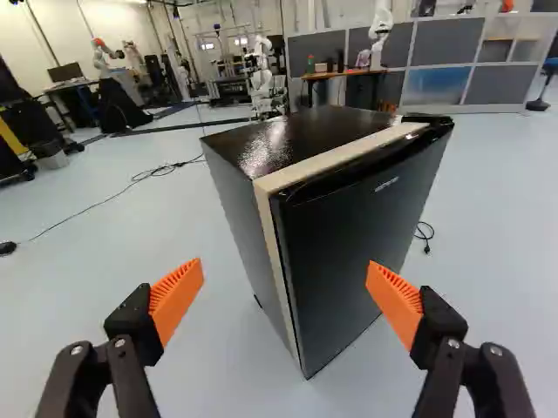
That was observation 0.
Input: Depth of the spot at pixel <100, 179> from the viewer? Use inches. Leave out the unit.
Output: 97.8
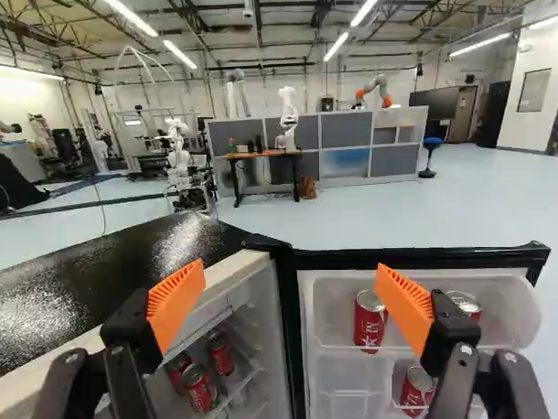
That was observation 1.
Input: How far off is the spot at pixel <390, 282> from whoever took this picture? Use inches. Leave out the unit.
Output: 5.9
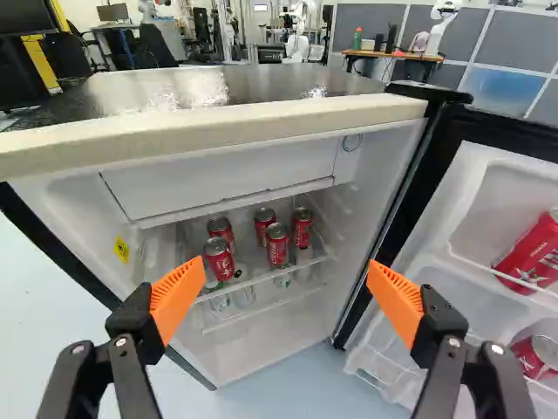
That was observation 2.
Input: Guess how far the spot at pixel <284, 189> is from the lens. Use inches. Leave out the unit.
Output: 14.8
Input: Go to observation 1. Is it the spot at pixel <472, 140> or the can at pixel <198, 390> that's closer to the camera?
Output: can at pixel <198, 390>
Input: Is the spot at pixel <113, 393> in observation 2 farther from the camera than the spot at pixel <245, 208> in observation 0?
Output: Yes.
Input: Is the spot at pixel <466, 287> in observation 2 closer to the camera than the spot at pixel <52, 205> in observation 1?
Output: Yes.
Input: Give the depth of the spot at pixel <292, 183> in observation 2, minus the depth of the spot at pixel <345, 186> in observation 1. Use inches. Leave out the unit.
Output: -138.5
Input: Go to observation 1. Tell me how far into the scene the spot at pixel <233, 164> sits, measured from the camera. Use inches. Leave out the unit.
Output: 121.8
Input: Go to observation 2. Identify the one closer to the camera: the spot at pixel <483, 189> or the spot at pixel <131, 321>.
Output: spot at pixel <131, 321>
